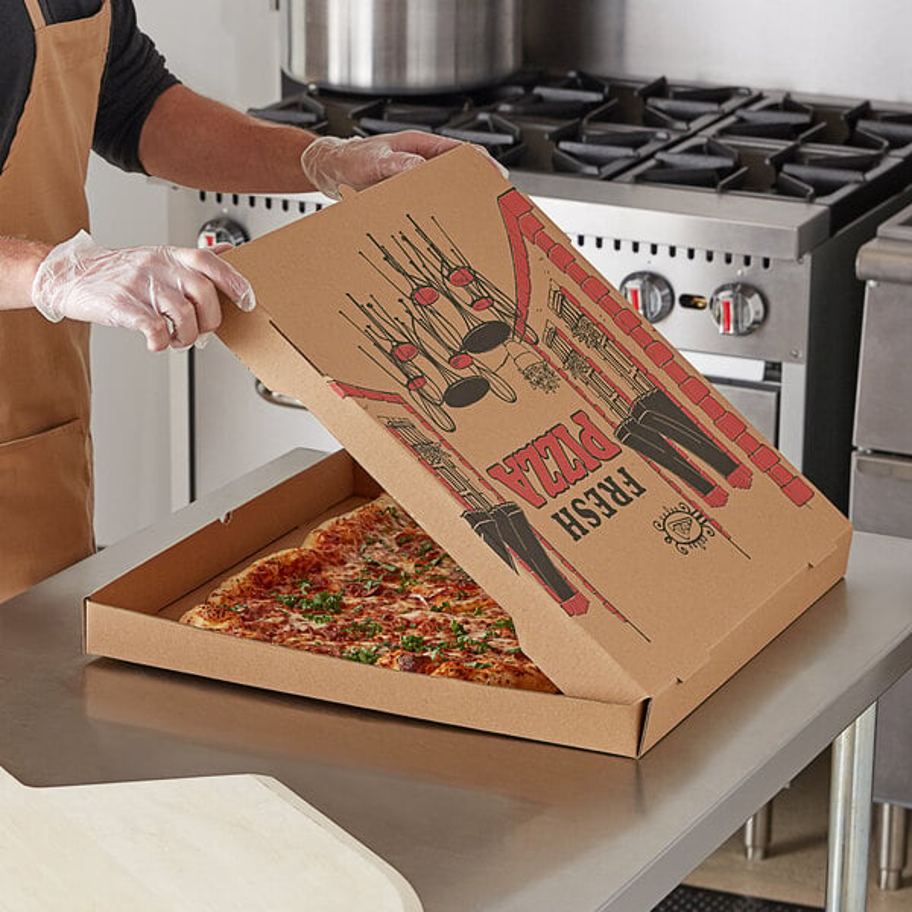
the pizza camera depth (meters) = 2.26
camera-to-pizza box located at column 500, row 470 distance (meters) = 2.10
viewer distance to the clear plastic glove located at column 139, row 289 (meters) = 2.08
